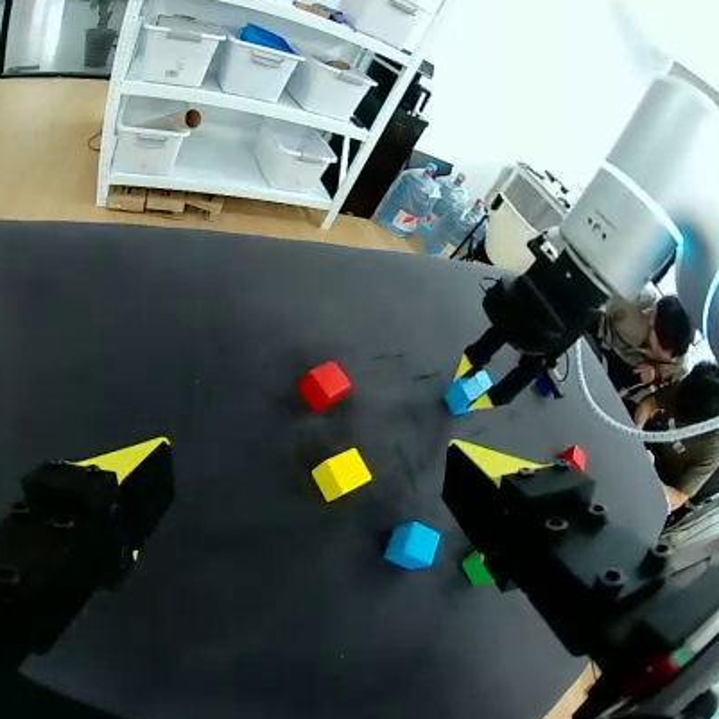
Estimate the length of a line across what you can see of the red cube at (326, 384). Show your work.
Physical size ≈ 3.9 cm
Opposite edges: (306, 398), (343, 373)
Apparent size = √((343 − 306)² + (398 − 373)²) = 45 px
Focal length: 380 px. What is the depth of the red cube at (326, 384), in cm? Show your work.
Distance = focal length × physical size / apparent size = 380 × 3.9 / 45 = 32.9 cm
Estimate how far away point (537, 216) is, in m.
2.39
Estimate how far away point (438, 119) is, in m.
2.15
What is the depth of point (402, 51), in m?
1.27
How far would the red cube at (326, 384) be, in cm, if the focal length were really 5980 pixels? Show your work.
Distance = focal length × physical size / apparent size = 5980 × 3.9 / 45 = 518.3 cm
